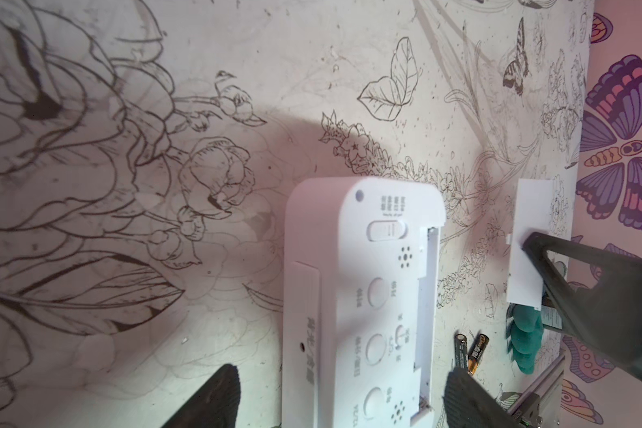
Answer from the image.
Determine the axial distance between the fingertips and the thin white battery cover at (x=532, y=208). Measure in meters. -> 0.137 meters
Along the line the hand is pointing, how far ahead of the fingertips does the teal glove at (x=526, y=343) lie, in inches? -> 7.2 inches
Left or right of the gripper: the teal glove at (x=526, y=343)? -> Right
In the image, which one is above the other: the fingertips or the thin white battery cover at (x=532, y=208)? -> The thin white battery cover at (x=532, y=208)
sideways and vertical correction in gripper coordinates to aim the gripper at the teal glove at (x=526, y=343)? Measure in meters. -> Right: 0.232 meters, down: 0.190 meters
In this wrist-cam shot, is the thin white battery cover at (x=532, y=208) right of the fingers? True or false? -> True
